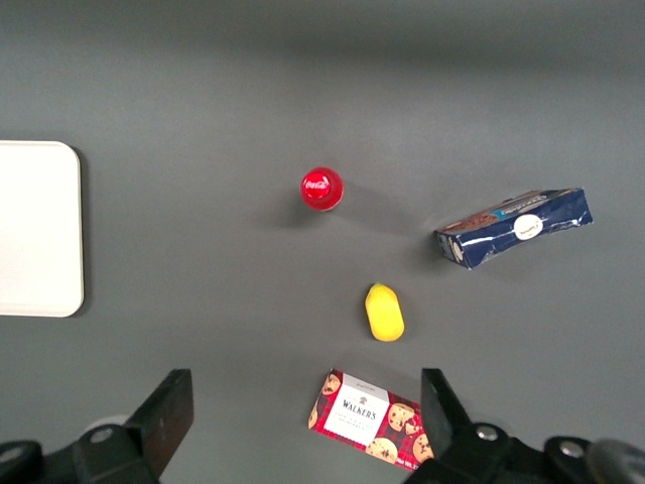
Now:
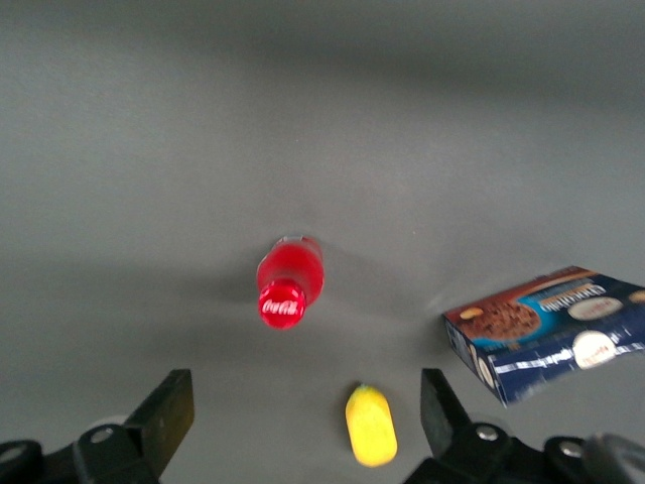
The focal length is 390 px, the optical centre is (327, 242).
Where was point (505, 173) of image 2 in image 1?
[475, 124]
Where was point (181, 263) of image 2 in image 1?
[245, 201]
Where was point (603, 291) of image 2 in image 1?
[545, 198]
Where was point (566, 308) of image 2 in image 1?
[518, 210]
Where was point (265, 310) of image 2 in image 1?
[307, 187]
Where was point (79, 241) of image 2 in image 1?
[175, 188]
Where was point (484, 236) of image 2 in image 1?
[462, 171]
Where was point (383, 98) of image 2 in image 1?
[382, 75]
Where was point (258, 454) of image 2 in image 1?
[303, 341]
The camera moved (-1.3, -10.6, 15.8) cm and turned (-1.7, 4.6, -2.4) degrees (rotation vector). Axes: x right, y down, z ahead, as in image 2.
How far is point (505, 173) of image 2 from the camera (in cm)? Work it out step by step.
Same point in image 1: (475, 124)
Lens distortion: small
Corrected for the turn = (475, 124) rotated by (1.7, -4.6, 2.4) degrees = (446, 120)
Shift in x = 446 − 505 = -59 px
Pixels from centre = 446 − 327 = 119 px
Depth = (focal length × move right − pixels from centre × move ahead) / shift = (390 × (-1.3) − 119 × 15.8) / (-59) = (-507 − 1880.2) / (-59) = -2387.2 / (-59) = 40.5 cm
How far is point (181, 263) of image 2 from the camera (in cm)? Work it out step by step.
Same point in image 1: (245, 201)
Lens distortion: small
Corrected for the turn = (245, 201) rotated by (1.7, -4.6, 2.4) degrees = (213, 184)
Shift in y = 184 − 263 = -79 px
Pixels from centre = 184 − 242 = -58 px
Depth = (focal length × move down − pixels from centre × move ahead) / shift = (390 × (-10.6) − (-58) × 15.8) / (-79) = (-4134 − (-916.4)) / (-79) = -3217.6 / (-79) = 40.7 cm
